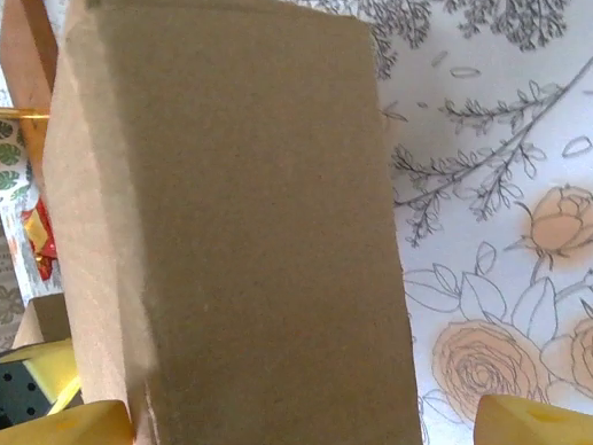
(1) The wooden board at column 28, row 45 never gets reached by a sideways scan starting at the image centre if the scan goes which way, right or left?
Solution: right
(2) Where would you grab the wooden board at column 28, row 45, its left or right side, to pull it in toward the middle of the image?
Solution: right
